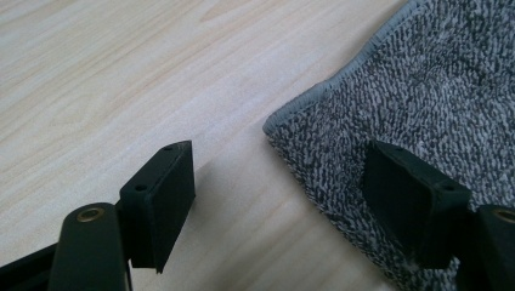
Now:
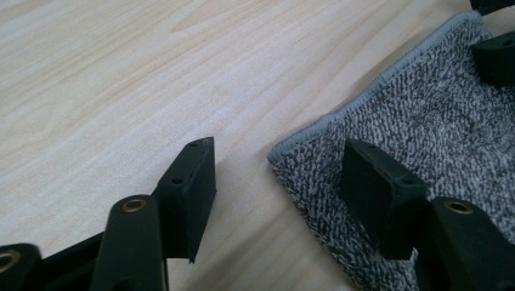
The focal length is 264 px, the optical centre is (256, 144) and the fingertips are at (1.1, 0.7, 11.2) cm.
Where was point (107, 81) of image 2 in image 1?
[138, 73]
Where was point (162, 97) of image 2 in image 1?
[191, 88]
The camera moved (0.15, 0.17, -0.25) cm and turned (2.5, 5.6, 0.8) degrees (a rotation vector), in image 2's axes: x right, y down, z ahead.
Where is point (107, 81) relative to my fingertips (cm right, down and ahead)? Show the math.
Same point in image 1: (138, 73)
Lens distortion: small
Corrected for the turn = (138, 73) rotated by (-2.5, -5.6, -0.8) degrees = (106, 84)
Parallax in y = 84 - 81 = 3 px, too small to triangulate
Depth: about 12.3 cm
Right of the camera = (x - centre x) * depth / focal length = (107 - 256) * 12.3 / 264 = -6.9 cm
Down from the camera = (y - centre y) * depth / focal length = (81 - 144) * 12.3 / 264 = -2.9 cm
From the fingertips = (right, down, depth) - fingertips = (-6.9, -2.9, 12.3) - (1.1, 0.7, 11.2) = (-8.0, -3.6, 1.1) cm
Would closing now pinch that exact spot? no
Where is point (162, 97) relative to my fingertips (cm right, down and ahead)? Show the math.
Same point in image 1: (191, 88)
Lens distortion: small
Corrected for the turn = (191, 88) rotated by (-2.5, -5.6, -0.8) degrees = (163, 100)
Parallax in y = 100 - 97 = 3 px, too small to triangulate
Depth: about 12.2 cm
Right of the camera = (x - centre x) * depth / focal length = (162 - 256) * 12.2 / 264 = -4.3 cm
Down from the camera = (y - centre y) * depth / focal length = (97 - 144) * 12.2 / 264 = -2.2 cm
From the fingertips = (right, down, depth) - fingertips = (-4.3, -2.2, 12.2) - (1.1, 0.7, 11.2) = (-5.4, -2.9, 1.0) cm
Would closing now pinch that exact spot? no
